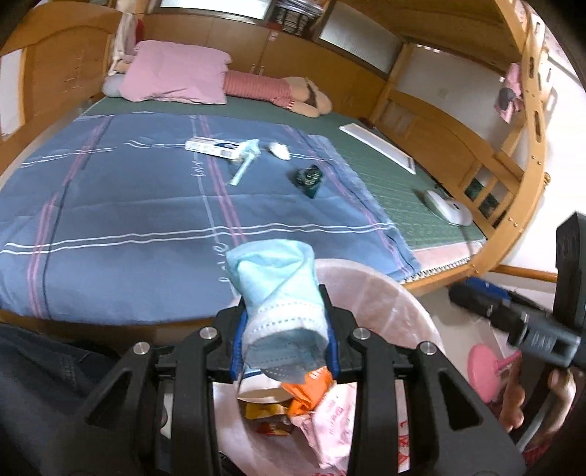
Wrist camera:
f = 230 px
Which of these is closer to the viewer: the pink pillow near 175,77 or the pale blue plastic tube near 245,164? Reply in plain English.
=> Out of the pink pillow near 175,77 and the pale blue plastic tube near 245,164, closest to the camera is the pale blue plastic tube.
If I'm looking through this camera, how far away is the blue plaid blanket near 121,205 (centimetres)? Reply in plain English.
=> In camera coordinates, the blue plaid blanket near 121,205 has a depth of 30.8 cm.
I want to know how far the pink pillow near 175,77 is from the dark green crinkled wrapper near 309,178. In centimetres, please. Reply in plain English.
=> The Euclidean distance from the pink pillow near 175,77 to the dark green crinkled wrapper near 309,178 measures 77.7 cm.
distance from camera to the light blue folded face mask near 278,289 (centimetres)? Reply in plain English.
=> The estimated depth of the light blue folded face mask near 278,289 from the camera is 9.0 cm.
